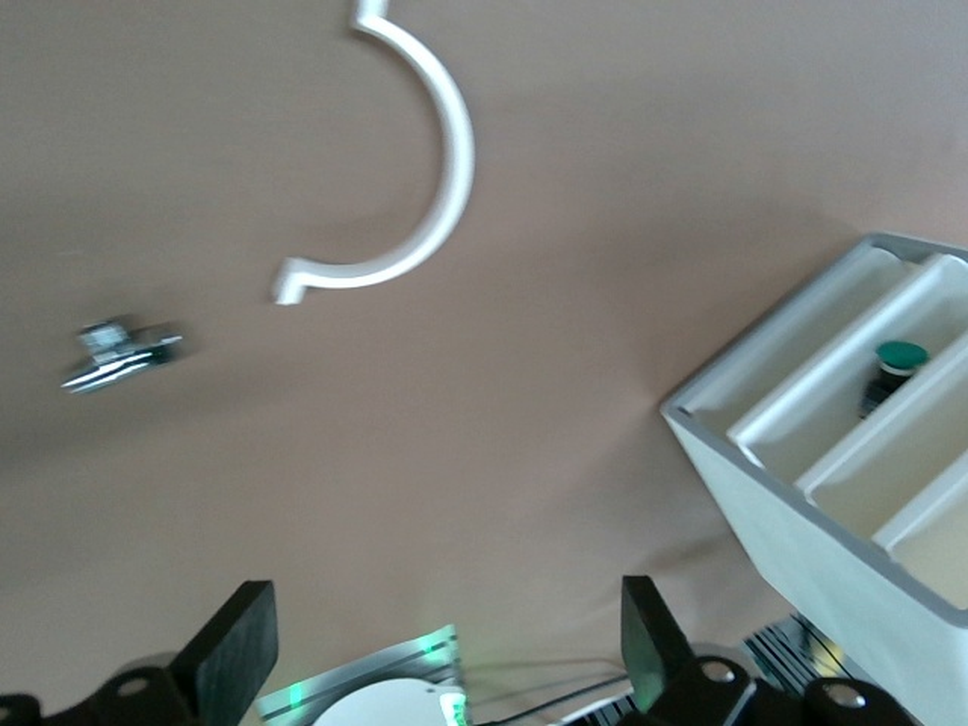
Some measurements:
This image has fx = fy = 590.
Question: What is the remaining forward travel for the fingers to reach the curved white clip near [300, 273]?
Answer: 21.9 centimetres

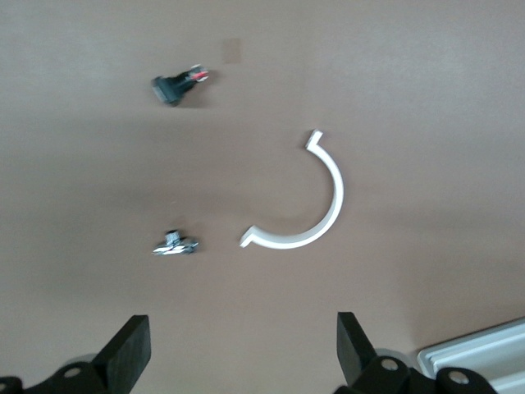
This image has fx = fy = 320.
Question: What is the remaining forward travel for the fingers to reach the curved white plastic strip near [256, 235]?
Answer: 29.7 centimetres

